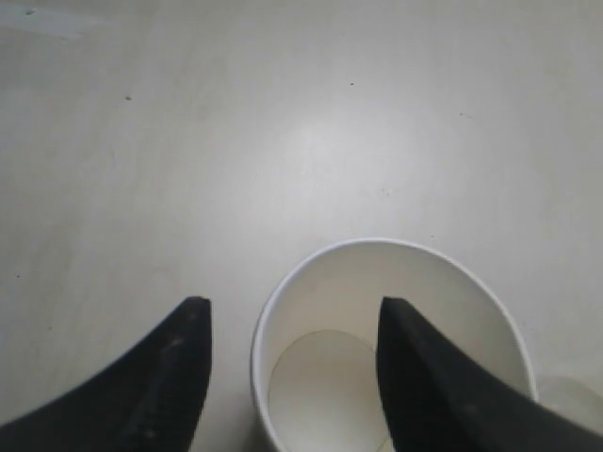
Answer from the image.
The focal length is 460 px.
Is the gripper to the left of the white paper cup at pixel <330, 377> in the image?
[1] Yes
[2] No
[1]

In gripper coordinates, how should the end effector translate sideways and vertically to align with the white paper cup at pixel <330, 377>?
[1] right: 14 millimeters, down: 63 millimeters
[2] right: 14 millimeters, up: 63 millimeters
[1]

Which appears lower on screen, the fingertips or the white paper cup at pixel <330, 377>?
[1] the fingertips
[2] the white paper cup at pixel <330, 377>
[2]

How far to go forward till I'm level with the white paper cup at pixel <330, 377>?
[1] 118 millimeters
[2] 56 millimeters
[2]

